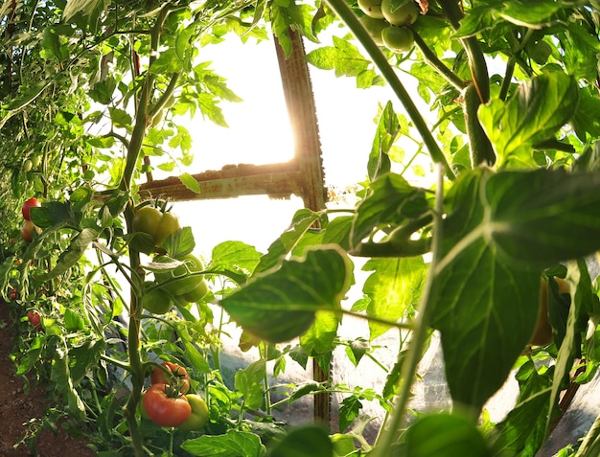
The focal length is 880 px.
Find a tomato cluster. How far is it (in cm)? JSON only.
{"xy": [173, 399], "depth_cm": 143.2}
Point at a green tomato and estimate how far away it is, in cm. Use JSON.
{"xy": [180, 274], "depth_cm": 125.1}
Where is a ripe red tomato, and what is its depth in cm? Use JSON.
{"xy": [166, 406], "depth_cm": 141.4}
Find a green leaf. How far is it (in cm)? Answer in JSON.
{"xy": [290, 294], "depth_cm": 62.2}
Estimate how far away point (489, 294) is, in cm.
61.6
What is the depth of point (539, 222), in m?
0.59
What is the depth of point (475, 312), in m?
0.61
